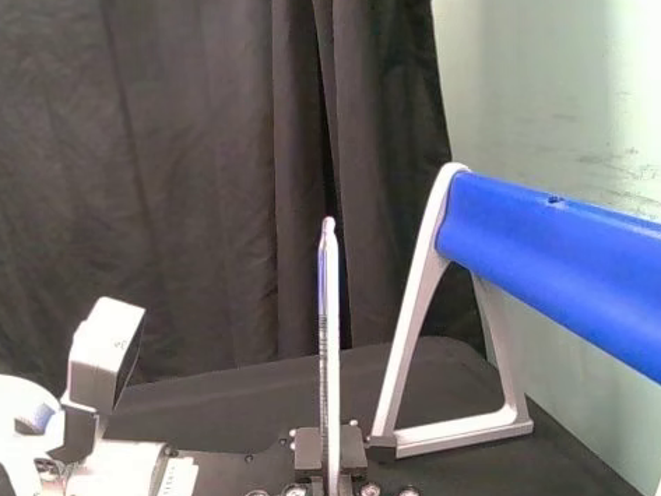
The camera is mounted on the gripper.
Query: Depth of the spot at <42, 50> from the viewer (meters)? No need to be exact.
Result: about 1.13 m
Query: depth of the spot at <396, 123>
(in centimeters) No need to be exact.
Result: about 93 cm
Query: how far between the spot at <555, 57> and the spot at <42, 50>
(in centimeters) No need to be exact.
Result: about 101 cm
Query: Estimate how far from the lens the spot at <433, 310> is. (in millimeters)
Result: about 1144 mm
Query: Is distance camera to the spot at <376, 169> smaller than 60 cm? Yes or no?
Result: no
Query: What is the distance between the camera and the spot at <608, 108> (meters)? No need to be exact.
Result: about 0.81 m
